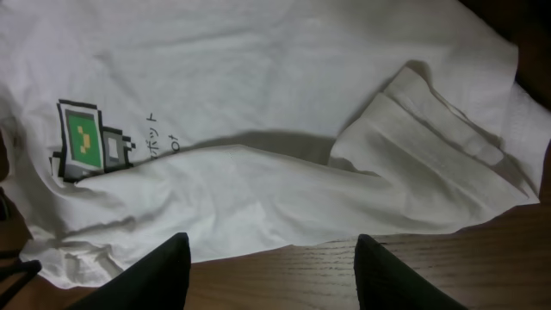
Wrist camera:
For the jaws to reach the white garment at (255, 73), they need to travel 1.6 cm to the left, 3.5 cm up and 16.6 cm forward.
